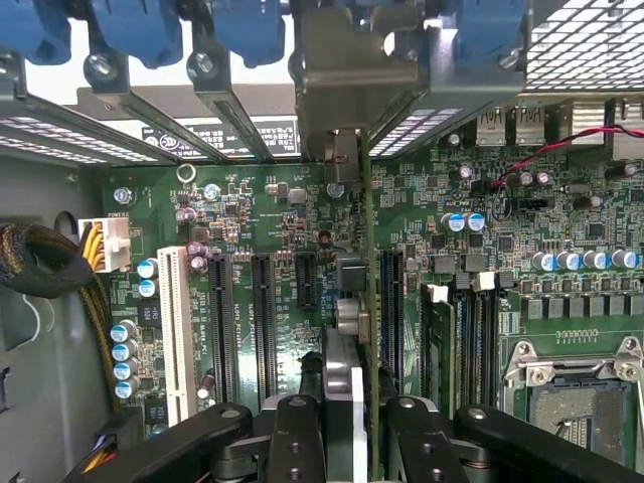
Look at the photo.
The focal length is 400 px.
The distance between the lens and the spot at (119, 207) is 18 centimetres.
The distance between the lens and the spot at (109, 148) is 14 centimetres.
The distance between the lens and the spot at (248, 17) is 7 centimetres.
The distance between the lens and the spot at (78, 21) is 7 centimetres.
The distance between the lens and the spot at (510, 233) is 19 centimetres.
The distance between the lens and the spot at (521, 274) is 19 centimetres.
